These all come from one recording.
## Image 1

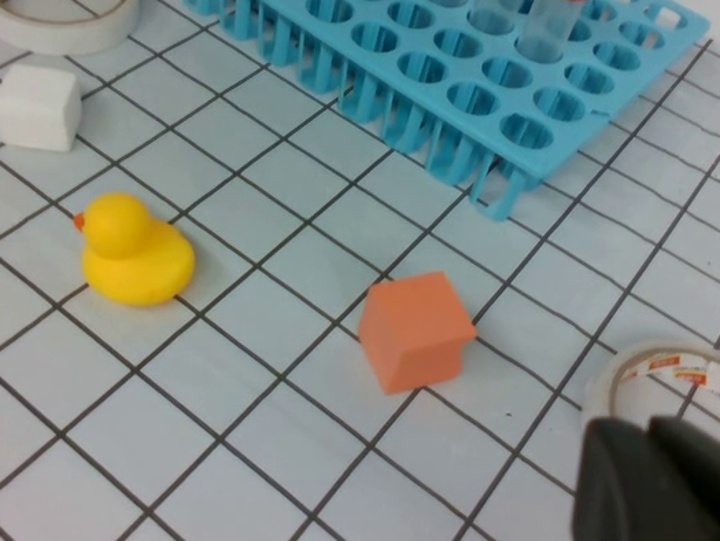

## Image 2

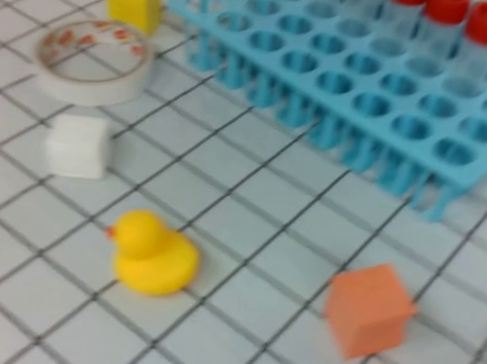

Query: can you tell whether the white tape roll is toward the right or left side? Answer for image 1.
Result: right
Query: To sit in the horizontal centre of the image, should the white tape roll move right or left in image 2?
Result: right
